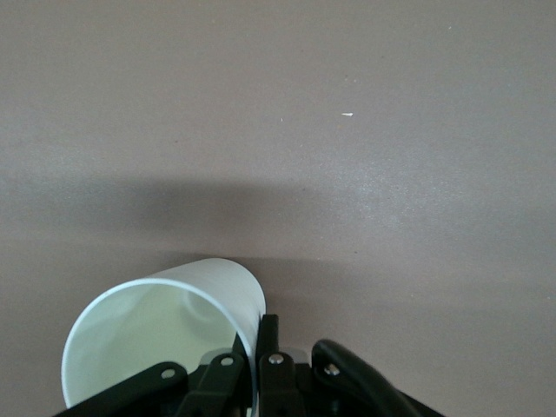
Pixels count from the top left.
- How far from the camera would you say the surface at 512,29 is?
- The distance from the camera to the surface at 512,29 is 19.5 cm.
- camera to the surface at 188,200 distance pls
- The distance from the camera to the surface at 188,200 is 20.4 cm.
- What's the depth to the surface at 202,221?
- Along the camera's viewing axis, the surface at 202,221 is 20.4 cm out.
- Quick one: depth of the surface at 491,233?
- From the viewpoint of this photo, the surface at 491,233 is 20.0 cm away.
